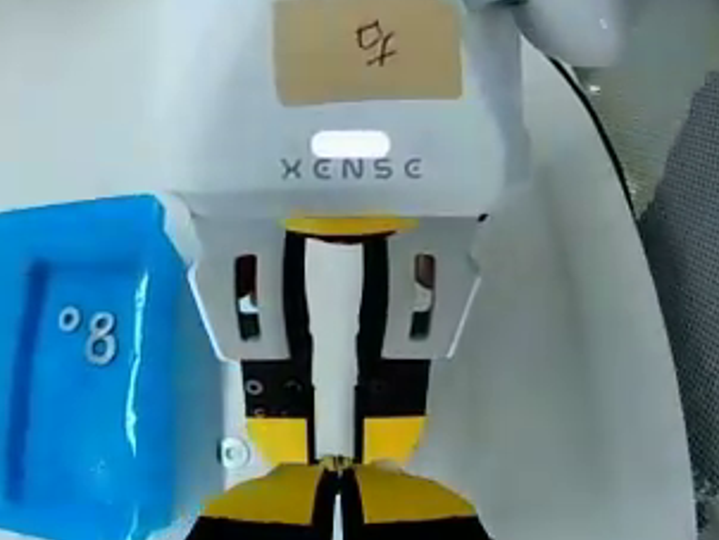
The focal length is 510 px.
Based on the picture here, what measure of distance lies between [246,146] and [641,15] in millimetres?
364

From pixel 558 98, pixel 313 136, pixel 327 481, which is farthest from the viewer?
pixel 558 98

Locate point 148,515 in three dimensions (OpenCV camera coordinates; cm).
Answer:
(-8.7, 10.5, 18.1)

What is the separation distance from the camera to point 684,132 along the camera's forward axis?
310 mm

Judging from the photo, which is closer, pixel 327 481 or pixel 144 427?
pixel 327 481

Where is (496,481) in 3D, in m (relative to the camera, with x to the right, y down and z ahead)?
(0.066, 0.102, 0.221)

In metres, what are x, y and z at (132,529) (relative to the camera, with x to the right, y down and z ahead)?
(-0.088, 0.104, 0.166)

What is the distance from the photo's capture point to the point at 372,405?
15.7 centimetres

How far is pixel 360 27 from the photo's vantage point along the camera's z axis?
0.206ft

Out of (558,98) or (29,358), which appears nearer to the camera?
(29,358)

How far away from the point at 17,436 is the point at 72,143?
0.21 m

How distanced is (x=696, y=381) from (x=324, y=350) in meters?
0.23

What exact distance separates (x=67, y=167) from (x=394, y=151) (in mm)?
322

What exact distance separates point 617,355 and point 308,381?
180mm

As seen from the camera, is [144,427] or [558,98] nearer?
[144,427]

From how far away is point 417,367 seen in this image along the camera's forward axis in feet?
0.51

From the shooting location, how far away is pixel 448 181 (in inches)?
2.73

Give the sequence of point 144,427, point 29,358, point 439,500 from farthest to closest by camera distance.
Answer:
1. point 29,358
2. point 144,427
3. point 439,500

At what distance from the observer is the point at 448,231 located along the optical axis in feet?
0.46

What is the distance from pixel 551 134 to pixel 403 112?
278mm

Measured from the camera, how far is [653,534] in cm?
20.2

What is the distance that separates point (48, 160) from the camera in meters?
0.31

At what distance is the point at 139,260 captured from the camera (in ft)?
0.88
